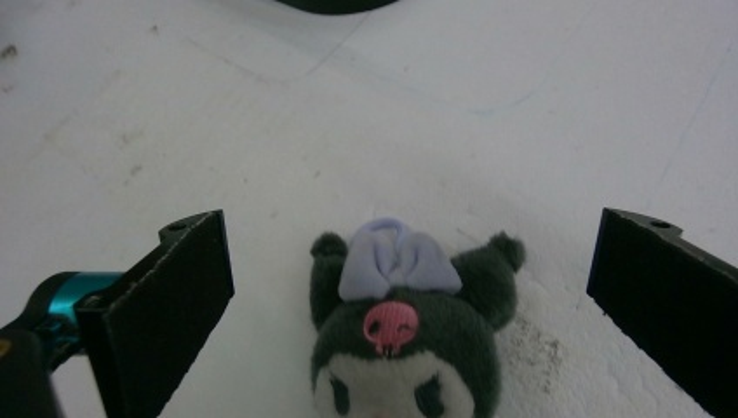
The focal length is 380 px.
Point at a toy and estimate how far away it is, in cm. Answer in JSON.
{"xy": [411, 307], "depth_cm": 12.4}
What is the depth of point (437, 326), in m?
0.118
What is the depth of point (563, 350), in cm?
15.2
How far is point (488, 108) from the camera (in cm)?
21.0
